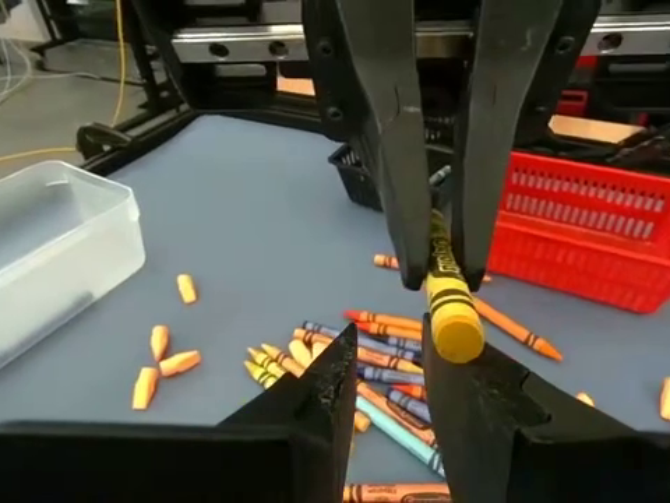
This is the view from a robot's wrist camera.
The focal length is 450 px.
Q: the camera and pixel [101, 180] less than 20 centimeters apart? Write 1 for yes and 0 for no.
A: 0
Q: What's the camera depth reading for pixel [535, 345]?
A: About 29.5 centimeters
Q: Check: pixel [394, 220] nearer than 30 centimeters to camera? Write 1 for yes and 0 for no.
A: 1
